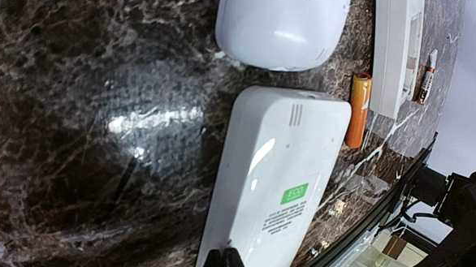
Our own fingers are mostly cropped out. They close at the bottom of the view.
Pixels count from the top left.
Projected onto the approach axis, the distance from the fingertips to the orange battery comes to 2.4 inches.
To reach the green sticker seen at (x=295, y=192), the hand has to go right.
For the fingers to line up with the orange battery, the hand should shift 2.8 inches to the right.
